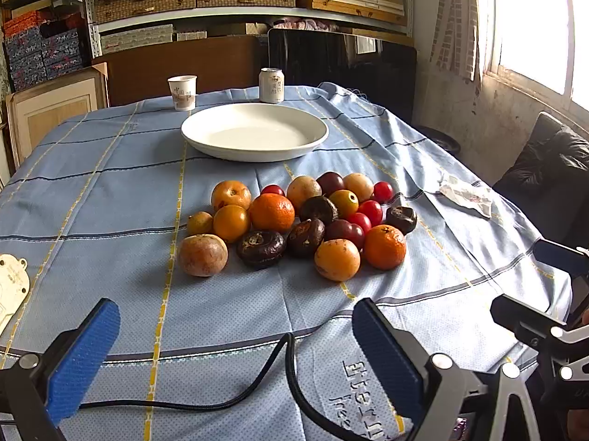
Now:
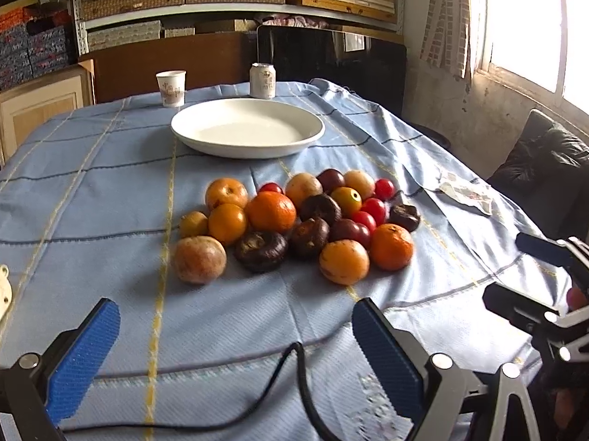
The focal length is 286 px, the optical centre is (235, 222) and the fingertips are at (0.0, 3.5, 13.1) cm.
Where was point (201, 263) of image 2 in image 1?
[204, 258]
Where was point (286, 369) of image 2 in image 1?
[277, 359]
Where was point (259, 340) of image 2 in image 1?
[253, 328]
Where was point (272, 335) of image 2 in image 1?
[266, 324]
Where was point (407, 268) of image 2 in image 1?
[399, 267]
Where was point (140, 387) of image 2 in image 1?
[144, 367]
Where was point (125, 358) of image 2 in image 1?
[132, 342]
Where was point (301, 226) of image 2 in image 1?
[299, 226]
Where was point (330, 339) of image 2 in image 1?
[318, 329]
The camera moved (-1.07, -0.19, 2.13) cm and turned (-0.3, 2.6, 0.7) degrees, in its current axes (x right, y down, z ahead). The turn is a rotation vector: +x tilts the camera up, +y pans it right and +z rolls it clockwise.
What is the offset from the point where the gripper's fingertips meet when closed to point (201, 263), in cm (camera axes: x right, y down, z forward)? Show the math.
In image 1: (204, 258)
Lens distortion: small
With the camera's turn undone = (204, 258) rotated by (0.3, -2.6, -0.7) degrees = (191, 257)
Parallax in x = 191 - 201 = -10 px
Pixels from centre = 191 - 235 = -44 px
Depth = (focal length * move right - pixels from centre * move ahead) / parallax = (286 * (-1.07) - (-44) * 2.13) / (-10) = (-306.02 - (-93.72)) / (-10) = -212.3 / (-10) = 21.2 cm
Right of the camera = (x - centre x) * depth / focal length = (201 - 235) * 21.2 / 286 = -2.5 cm
Down from the camera = (y - centre y) * depth / focal length = (263 - 222) * 21.2 / 286 = 3.0 cm
From the fingertips = (right, down, depth) - fingertips = (-2.5, 3.0, 21.2) - (0.0, 3.5, 13.1) = (-2.5, -0.5, 8.1) cm
Between the fingers? no
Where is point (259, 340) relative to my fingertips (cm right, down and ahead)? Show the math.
In image 1: (253, 328)
Lens distortion: small
With the camera's turn undone = (253, 328) rotated by (0.3, -2.6, -0.7) degrees = (241, 326)
Parallax in x = 241 - 259 = -18 px
Pixels from centre = 241 - 235 = 6 px
Depth = (focal length * move right - pixels from centre * move ahead) / parallax = (286 * (-1.07) - 6 * 2.13) / (-18) = (-306.02 - 12.78) / (-18) = -318.8 / (-18) = 17.7 cm
Right of the camera ~ 1.6 cm
Down from the camera ~ 7.8 cm
From the fingertips = (right, down, depth) - fingertips = (1.6, 7.8, 17.7) - (0.0, 3.5, 13.1) = (1.6, 4.3, 4.6) cm
Between the fingers? no
